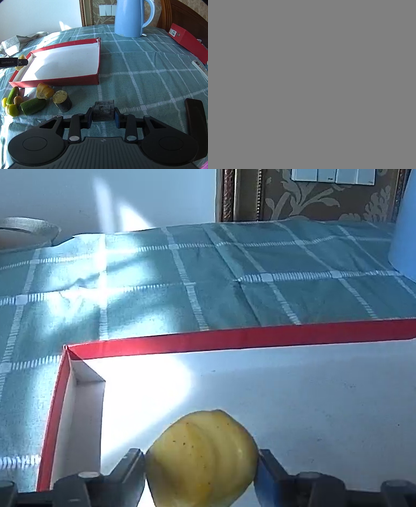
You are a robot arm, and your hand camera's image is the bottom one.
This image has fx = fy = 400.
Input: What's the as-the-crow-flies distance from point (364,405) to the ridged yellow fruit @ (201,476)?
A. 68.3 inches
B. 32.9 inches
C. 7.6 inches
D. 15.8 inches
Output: C
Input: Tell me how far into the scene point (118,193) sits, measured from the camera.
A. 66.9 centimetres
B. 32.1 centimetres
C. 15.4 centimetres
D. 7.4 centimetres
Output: A
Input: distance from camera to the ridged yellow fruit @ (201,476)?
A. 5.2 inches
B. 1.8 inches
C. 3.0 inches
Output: A
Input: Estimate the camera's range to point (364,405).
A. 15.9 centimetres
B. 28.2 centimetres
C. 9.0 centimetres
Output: B
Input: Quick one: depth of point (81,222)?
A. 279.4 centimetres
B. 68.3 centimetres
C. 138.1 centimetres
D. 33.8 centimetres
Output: B
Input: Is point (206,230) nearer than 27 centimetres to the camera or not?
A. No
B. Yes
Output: A
